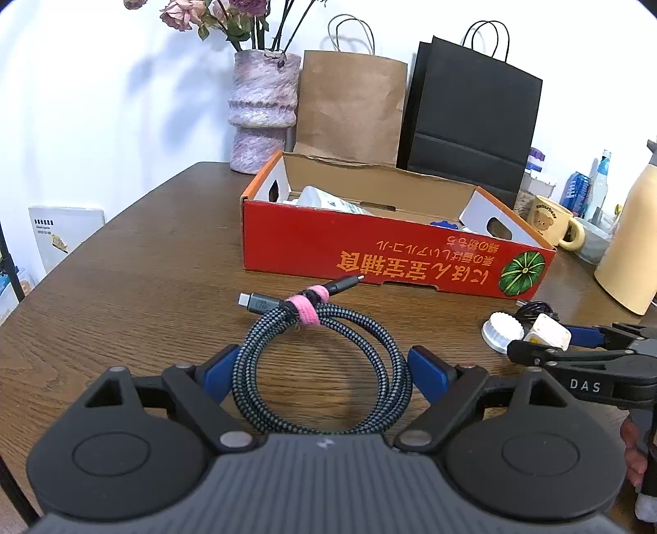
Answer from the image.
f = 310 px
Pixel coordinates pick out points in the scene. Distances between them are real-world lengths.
* **Distance (point <79, 315>, point <399, 317>):** 27.3 centimeters.
* **point <79, 315> or point <327, 80> farther away:** Point <327, 80>.
* **point <214, 228> distance from lens:** 34.7 centimeters.
* **line length point <327, 80> to point <239, 325>:** 50.3 centimeters.
* **point <579, 304> depth from viewpoint:** 32.2 centimeters.
* **point <399, 317> range from camera:** 25.3 centimeters.
* **viewer distance to point <239, 325>:** 22.1 centimeters.
